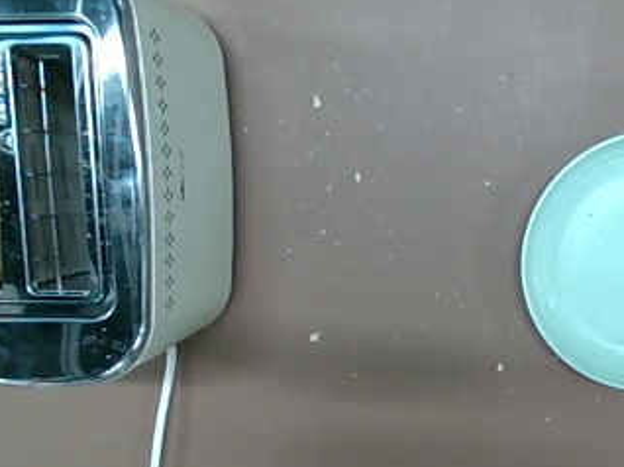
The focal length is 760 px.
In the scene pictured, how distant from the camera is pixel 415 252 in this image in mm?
593

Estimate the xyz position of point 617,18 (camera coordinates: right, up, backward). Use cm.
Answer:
(22.6, 16.0, -55.0)

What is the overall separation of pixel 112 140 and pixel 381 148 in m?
0.222

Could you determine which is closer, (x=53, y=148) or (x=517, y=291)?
(x=53, y=148)

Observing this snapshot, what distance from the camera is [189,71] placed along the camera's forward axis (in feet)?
1.702

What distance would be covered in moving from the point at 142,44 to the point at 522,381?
367mm

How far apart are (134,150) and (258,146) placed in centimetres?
18.1

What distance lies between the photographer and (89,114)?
441mm

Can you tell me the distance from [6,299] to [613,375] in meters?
0.421

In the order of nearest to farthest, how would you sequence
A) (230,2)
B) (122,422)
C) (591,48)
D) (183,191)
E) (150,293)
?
1. (150,293)
2. (183,191)
3. (591,48)
4. (230,2)
5. (122,422)

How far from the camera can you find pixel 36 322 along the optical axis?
45.8 cm

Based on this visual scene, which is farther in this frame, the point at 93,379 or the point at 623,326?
the point at 623,326

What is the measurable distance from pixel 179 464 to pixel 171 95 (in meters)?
0.320

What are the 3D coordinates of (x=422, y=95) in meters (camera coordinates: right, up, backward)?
(0.085, 0.105, -0.583)

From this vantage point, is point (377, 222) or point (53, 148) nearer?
point (53, 148)

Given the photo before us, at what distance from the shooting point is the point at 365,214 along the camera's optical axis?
0.599m

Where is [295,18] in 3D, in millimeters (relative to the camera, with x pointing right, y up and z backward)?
(-10, 161, -598)

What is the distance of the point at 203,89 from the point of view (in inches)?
21.35

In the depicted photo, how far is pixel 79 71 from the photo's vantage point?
0.441m

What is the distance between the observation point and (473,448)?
0.595 metres

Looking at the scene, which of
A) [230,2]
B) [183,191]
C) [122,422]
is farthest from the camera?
[122,422]

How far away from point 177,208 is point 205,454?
0.252m

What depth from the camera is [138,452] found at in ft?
2.141
